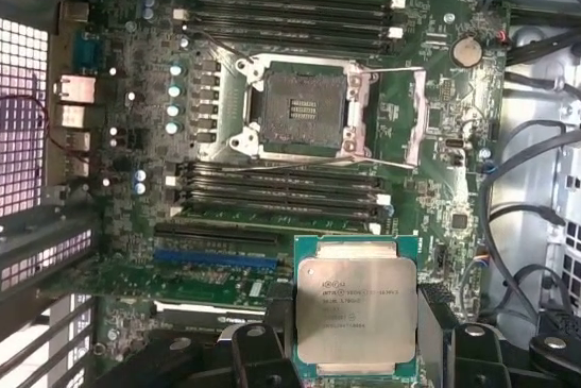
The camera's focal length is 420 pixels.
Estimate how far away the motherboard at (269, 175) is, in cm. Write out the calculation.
Actual size ≈ 28.2 cm
Edge pixels: (97, 161), (476, 193)
Size in the image = √((476 - 97)² + (193 - 161)²) = 380 px
Distance = focal length × actual size / size in the image = 420 × 28.2 / 380 = 31.2 cm
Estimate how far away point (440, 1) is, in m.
0.306
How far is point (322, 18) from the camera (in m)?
0.302
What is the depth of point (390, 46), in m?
0.290
